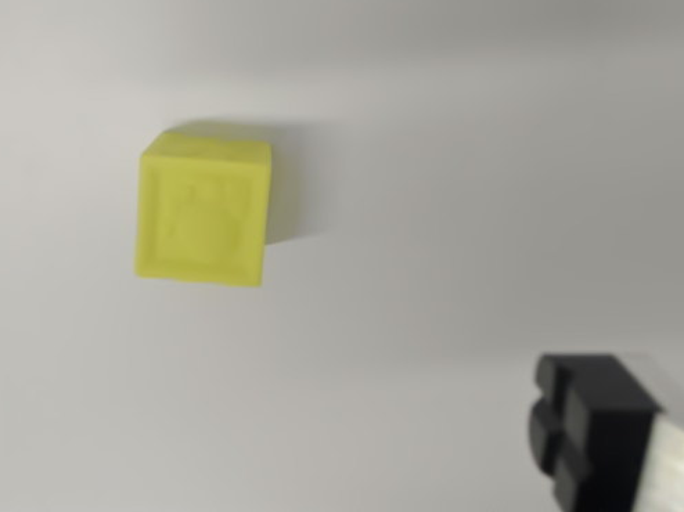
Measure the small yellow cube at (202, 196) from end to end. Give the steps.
Actual span ≈ 6.5 cm
Edge pixels: (195, 280), (208, 139)
Span in pixels = √((208 - 195)² + (280 - 139)²) = 142 px
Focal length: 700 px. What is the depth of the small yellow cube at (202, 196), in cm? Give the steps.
Depth = focal length · actual span / span in pixels = 700 · 6.5 / 142 = 32.0 cm
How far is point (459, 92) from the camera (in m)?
0.33
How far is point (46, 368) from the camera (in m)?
0.36
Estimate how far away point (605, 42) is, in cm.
32.1
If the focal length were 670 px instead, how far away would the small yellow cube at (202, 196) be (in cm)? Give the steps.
Depth = focal length · actual span / span in pixels = 670 · 6.5 / 142 = 30.7 cm
